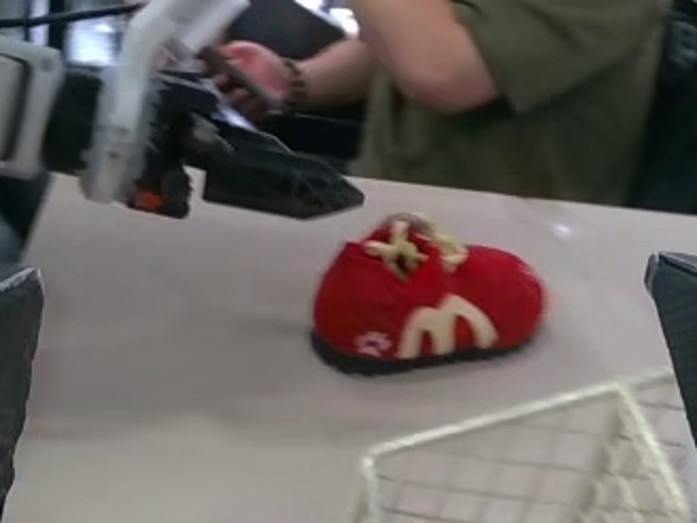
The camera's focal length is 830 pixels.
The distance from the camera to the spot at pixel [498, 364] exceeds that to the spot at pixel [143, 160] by 0.10 m.
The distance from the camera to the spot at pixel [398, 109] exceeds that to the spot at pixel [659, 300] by 0.85 m.
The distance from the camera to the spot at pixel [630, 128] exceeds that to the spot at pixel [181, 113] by 0.53 m.
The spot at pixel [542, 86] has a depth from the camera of 0.87 m.
